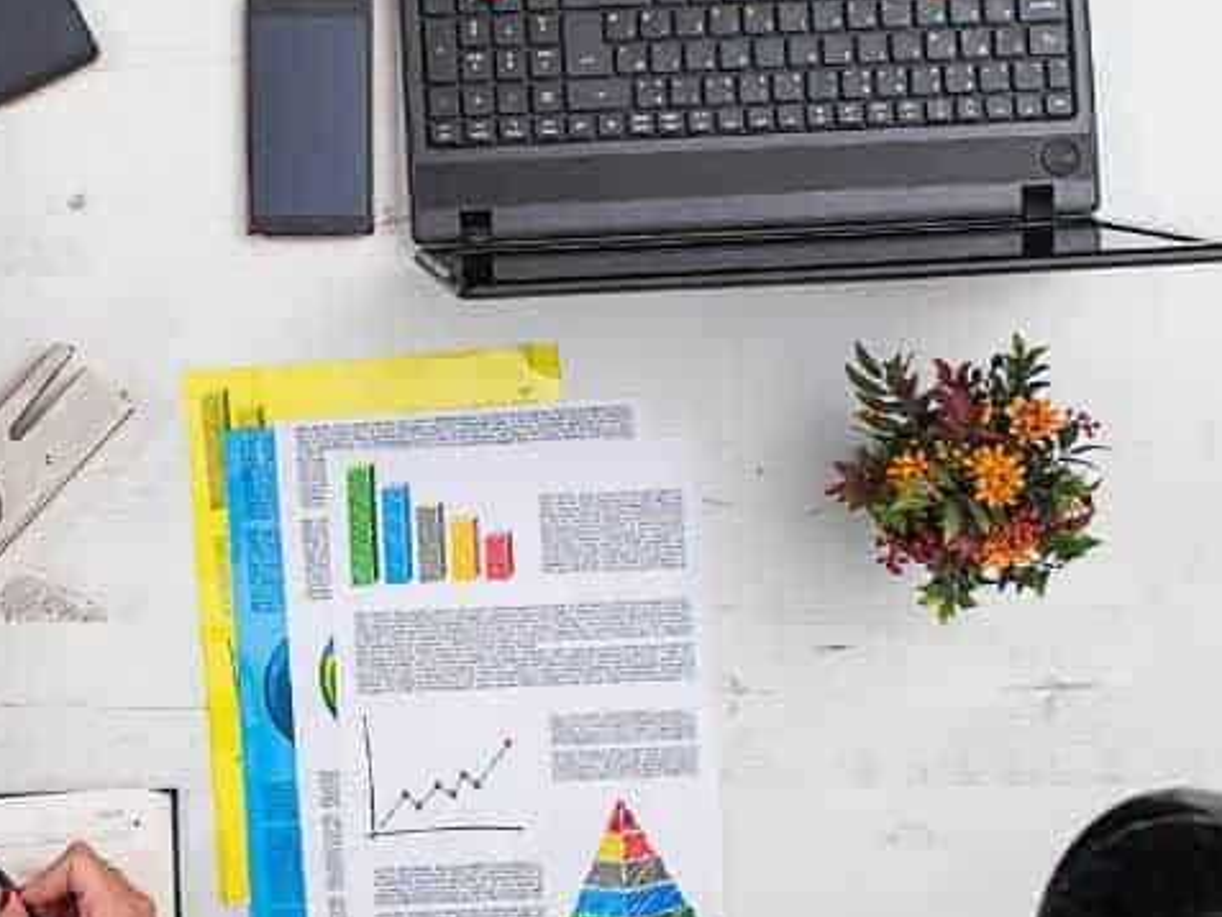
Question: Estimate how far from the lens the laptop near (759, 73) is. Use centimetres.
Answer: About 177.6 centimetres.

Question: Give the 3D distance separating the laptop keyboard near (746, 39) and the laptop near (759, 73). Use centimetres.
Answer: About 1.9 centimetres.

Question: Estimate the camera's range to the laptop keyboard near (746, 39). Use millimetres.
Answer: About 1775 millimetres.

